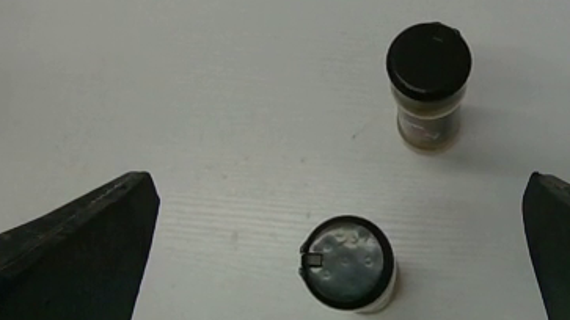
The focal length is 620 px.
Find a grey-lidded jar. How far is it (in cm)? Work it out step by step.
Location: (350, 264)
Opposite edges: (300, 263), (396, 263)
Apparent size = 396 - 300 = 96 px
Real size: about 4.2 cm
Distance from the camera = focal length * real size / apparent size = 620 * 4.2 / 96 = 27.1 cm
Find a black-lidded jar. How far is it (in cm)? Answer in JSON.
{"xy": [429, 83], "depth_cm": 29.1}
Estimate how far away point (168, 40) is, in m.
0.44
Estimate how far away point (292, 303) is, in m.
0.36
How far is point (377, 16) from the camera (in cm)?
42.3
